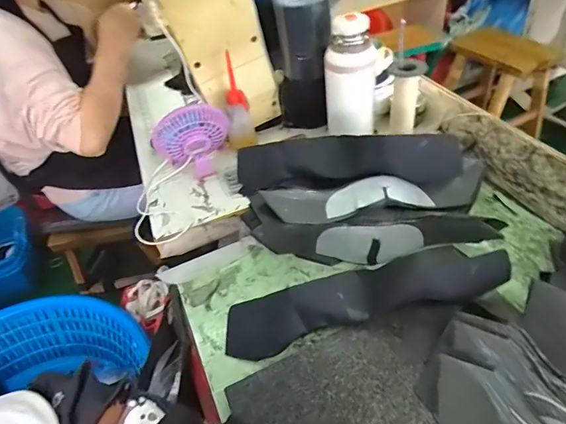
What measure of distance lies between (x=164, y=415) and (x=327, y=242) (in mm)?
303

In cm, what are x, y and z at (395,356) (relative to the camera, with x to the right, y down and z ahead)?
(12.2, 15.6, 41.6)

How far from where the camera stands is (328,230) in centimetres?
53.2

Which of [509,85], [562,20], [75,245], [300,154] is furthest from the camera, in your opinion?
[562,20]

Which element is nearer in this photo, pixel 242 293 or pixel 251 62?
pixel 242 293

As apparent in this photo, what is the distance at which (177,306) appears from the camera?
54.3 centimetres

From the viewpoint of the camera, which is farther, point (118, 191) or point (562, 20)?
point (562, 20)

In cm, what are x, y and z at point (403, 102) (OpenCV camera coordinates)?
(19.9, -18.1, 63.3)

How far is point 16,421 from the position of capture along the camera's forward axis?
11.00 inches

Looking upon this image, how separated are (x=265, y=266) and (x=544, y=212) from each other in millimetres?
413

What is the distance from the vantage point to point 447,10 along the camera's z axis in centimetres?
213.6

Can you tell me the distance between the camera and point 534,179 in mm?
561

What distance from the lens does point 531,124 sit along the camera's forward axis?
1.756m

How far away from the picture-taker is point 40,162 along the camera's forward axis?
0.926 metres

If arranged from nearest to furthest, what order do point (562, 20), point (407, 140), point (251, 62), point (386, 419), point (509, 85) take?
point (386, 419) < point (407, 140) < point (251, 62) < point (509, 85) < point (562, 20)

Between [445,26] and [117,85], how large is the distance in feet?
6.673

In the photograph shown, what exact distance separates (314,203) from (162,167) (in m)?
0.336

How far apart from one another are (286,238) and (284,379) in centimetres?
19.8

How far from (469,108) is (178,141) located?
484 mm

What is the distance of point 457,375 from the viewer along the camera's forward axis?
37.1cm

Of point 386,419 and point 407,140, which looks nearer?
point 386,419

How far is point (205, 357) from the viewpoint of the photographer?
475mm

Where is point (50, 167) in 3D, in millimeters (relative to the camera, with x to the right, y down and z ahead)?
(-582, -112, 960)
